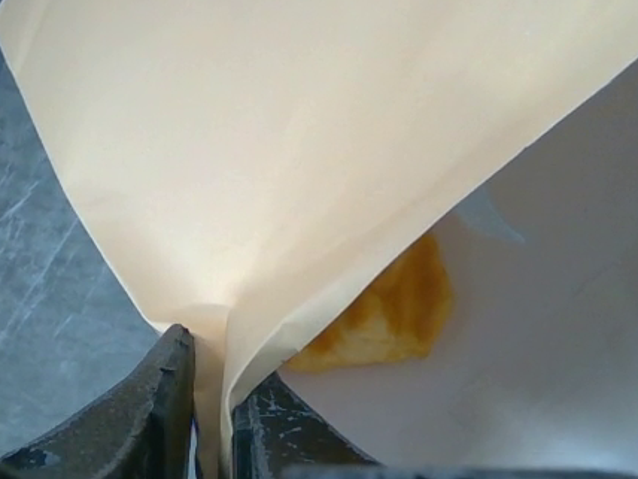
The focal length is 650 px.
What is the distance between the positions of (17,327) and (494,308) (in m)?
0.295

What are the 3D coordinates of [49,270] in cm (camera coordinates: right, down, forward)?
(-16.8, 1.9, 38.4)

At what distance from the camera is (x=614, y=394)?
25.6 cm

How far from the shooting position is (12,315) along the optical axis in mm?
394

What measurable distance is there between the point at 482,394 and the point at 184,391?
7.06 inches

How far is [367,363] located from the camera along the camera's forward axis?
0.256 m

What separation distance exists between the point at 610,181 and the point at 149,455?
21.8 cm

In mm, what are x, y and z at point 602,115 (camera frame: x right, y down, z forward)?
(98, -43, 240)

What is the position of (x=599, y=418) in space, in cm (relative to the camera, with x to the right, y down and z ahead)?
(10.7, 6.9, 25.7)

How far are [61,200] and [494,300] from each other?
265mm

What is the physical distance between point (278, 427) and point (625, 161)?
0.203m

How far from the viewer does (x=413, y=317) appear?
24.6 cm

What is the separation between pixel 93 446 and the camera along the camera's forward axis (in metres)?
0.075

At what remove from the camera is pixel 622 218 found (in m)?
0.248

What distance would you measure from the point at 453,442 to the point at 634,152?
126 mm

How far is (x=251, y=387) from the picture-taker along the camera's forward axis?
0.328 feet

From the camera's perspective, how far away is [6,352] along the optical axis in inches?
15.45

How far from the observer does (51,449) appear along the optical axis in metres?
0.074
